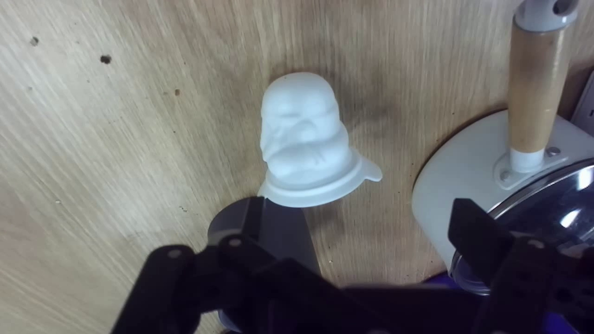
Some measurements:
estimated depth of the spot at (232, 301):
11.6 cm
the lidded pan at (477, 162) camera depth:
27.7 cm
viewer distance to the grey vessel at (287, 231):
27.5 cm
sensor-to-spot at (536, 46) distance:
15.3 cm
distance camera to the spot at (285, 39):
21.4 cm
